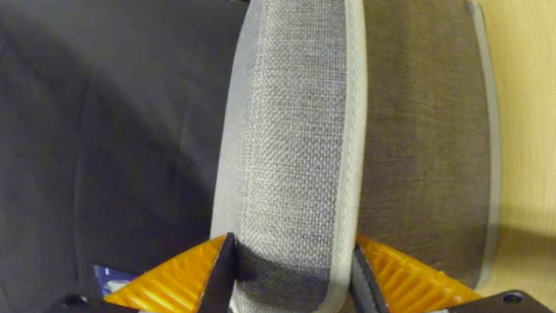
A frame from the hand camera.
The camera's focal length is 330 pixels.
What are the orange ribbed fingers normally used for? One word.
Gripping
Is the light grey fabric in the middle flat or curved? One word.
Curved
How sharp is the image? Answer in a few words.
Slightly soft and grainy
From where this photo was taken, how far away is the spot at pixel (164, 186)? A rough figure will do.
About 1082 mm.
